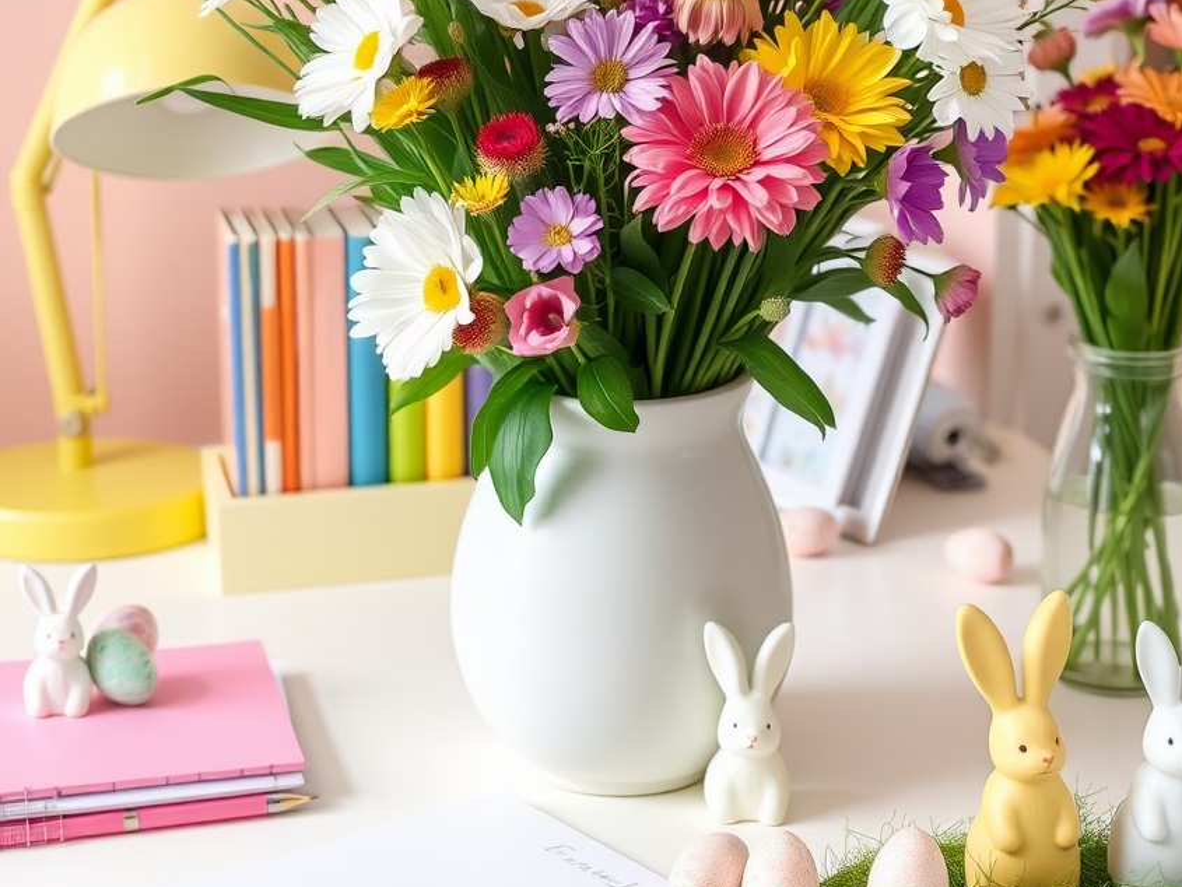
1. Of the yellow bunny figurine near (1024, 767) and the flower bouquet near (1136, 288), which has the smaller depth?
The closer one is the yellow bunny figurine.
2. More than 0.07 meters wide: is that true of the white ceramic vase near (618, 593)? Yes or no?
yes
